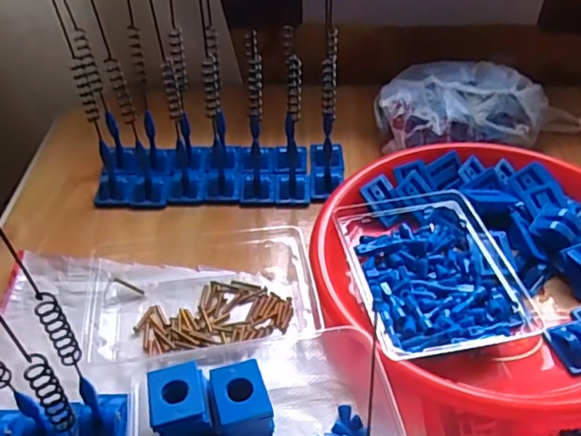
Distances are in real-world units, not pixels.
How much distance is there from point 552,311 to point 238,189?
0.31 m

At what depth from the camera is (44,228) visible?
21.87 inches

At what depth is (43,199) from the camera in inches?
23.06

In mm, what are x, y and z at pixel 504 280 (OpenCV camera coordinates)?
(169, 49, 438)

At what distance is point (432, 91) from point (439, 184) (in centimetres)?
12.1

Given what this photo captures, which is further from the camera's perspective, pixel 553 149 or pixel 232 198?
pixel 553 149

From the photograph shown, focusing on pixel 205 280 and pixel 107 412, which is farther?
pixel 205 280

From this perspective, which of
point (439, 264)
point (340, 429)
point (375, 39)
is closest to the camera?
point (340, 429)

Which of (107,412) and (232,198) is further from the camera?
(232,198)

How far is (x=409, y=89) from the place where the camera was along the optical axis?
2.003 ft

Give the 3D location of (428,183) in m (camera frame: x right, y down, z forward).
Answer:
(0.132, -0.032, 0.548)

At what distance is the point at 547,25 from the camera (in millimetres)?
725

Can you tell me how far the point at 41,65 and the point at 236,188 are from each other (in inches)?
11.95

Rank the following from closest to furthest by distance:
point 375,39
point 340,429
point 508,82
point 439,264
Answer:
point 340,429, point 439,264, point 508,82, point 375,39

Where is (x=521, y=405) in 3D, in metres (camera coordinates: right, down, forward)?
(0.160, 0.129, 0.374)

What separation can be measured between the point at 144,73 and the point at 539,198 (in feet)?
1.26

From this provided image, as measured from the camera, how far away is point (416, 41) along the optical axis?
0.74 m

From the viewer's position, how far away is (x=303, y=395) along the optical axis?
40.5 centimetres

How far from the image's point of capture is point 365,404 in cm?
39.2

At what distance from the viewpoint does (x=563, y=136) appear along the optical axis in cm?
65.5

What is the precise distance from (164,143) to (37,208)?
0.453ft

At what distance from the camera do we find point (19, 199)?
0.58m

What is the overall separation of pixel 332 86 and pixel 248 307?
204 millimetres
